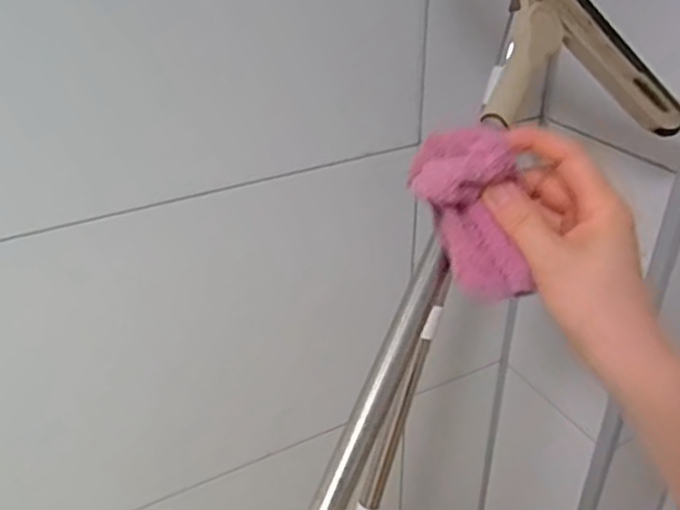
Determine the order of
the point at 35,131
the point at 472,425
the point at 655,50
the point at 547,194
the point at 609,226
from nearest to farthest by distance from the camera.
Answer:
the point at 609,226 → the point at 547,194 → the point at 655,50 → the point at 35,131 → the point at 472,425

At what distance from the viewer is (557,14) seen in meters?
0.45

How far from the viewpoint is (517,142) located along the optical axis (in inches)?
13.96

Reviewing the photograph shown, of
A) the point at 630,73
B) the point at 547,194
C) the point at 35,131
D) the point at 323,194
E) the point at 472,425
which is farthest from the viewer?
the point at 472,425

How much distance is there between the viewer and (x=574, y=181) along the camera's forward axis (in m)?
0.35

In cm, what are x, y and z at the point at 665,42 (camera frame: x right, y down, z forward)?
(32.1, -21.0, 62.2)

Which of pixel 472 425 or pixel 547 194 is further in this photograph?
pixel 472 425

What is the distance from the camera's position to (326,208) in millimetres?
830

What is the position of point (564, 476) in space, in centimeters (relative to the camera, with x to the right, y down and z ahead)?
(37.0, 36.6, 104.0)

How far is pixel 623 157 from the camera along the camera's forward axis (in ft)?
2.27

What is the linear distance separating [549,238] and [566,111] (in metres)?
0.46

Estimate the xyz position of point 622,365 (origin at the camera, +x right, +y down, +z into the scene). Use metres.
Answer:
(0.149, 0.058, 0.333)

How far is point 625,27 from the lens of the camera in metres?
0.66

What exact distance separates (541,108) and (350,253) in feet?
1.00

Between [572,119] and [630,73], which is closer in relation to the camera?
[630,73]

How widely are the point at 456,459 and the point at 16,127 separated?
1.07m

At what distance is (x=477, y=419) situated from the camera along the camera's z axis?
1.33m

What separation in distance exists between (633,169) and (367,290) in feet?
1.19

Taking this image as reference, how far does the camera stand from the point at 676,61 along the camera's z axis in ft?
2.02

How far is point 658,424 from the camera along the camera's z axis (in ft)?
1.08

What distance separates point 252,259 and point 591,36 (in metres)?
0.50

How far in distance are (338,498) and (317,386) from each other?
1.789 ft

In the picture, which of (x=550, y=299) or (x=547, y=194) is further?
(x=547, y=194)
